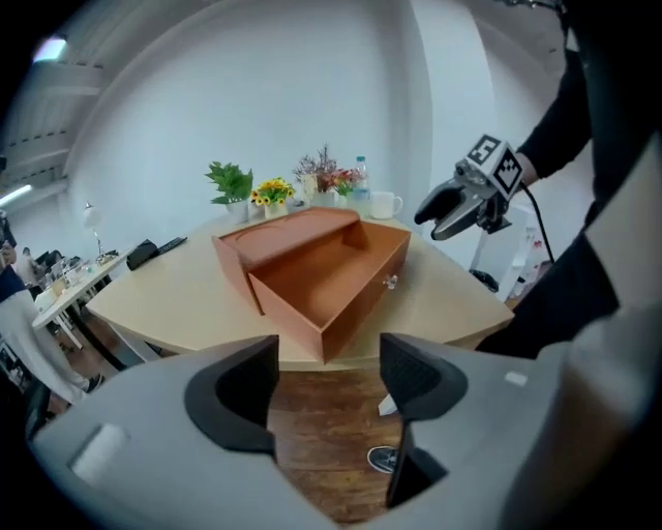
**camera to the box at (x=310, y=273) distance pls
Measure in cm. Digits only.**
26.7

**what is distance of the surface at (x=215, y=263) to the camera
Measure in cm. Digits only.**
33.4

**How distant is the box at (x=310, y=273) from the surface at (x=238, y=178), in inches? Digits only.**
24.5

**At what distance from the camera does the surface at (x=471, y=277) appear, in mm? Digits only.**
240

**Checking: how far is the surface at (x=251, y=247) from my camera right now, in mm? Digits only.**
214

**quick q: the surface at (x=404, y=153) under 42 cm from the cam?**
No

